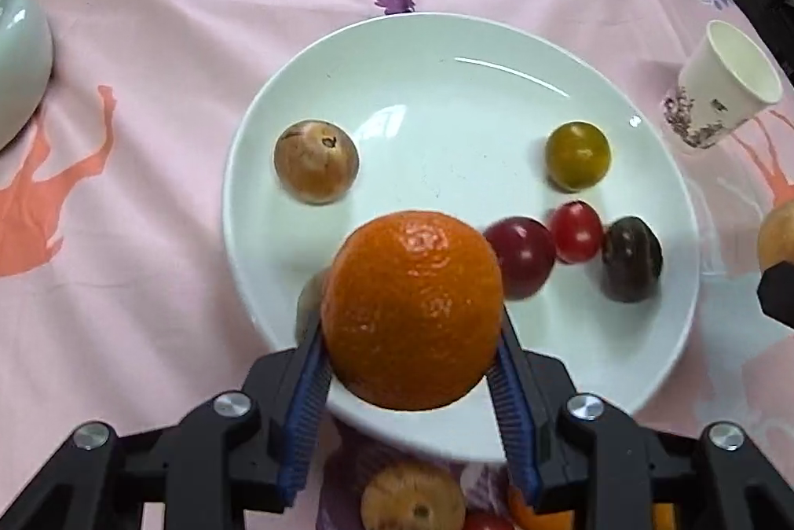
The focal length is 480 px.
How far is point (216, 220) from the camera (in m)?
0.227
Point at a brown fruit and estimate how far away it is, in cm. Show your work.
Position in the image: (317, 160)
Edges: (284, 130), (346, 192)
Size in pixels = √((346 − 284)² + (192 − 130)²) = 88 px
Actual size ≈ 4.1 cm
Depth = focal length × actual size / size in pixels = 480 × 4.1 / 88 = 22.4 cm
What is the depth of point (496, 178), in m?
0.270
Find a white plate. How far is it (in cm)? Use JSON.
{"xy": [453, 61], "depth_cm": 29.4}
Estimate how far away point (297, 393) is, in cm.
8.3
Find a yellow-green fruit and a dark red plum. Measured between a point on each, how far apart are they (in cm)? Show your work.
Yellow-green fruit: pixel (579, 156), depth ≈ 25.0 cm
Dark red plum: pixel (521, 258), depth ≈ 20.9 cm
Offset in the image plane ≈ 6.5 cm
Depth offset = 25.0 − 20.9 = 4.1 cm
Straight-line distance = √(offset in the image plane² + depth offset²) = √(6.5² + 4.1²) = 7.7 cm
